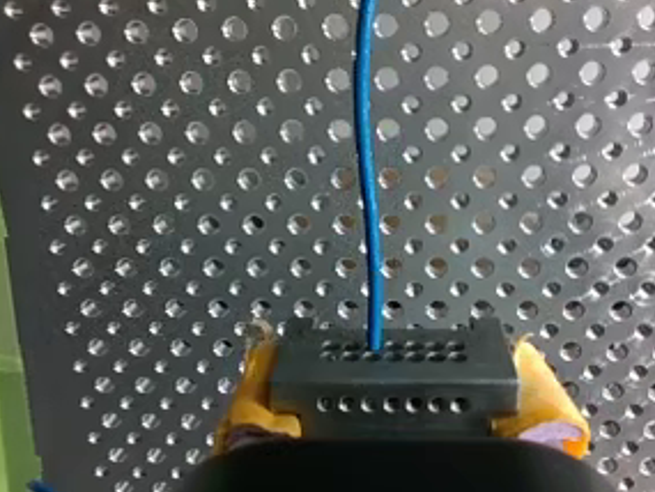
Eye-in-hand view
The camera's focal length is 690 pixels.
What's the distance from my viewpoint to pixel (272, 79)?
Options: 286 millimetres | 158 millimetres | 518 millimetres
286 millimetres

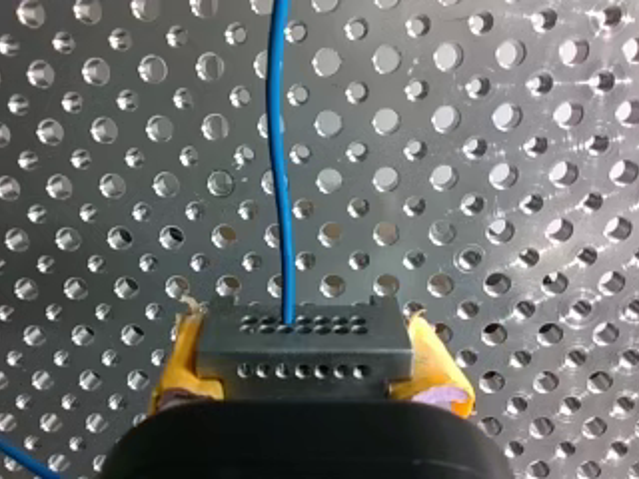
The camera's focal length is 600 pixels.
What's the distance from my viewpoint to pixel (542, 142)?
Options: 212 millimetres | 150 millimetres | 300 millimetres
212 millimetres

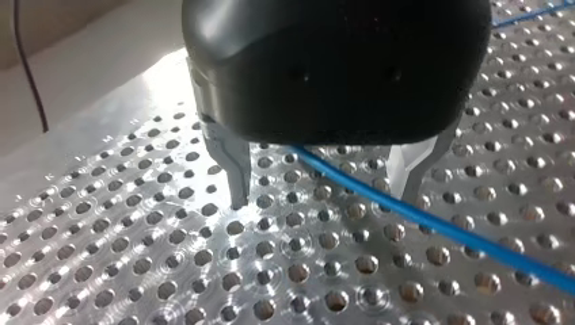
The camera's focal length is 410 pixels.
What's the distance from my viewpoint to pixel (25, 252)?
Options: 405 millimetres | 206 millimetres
206 millimetres

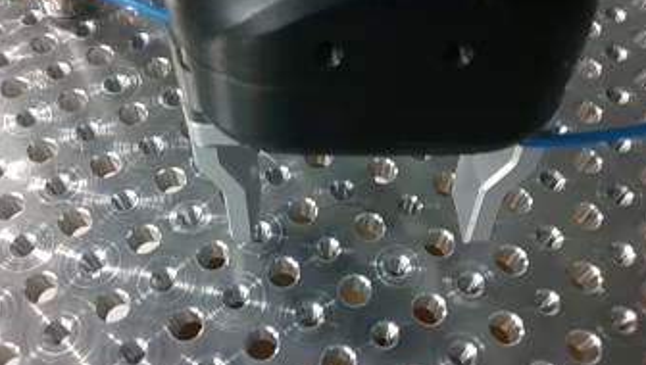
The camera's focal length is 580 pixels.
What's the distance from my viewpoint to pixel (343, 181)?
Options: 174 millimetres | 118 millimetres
174 millimetres

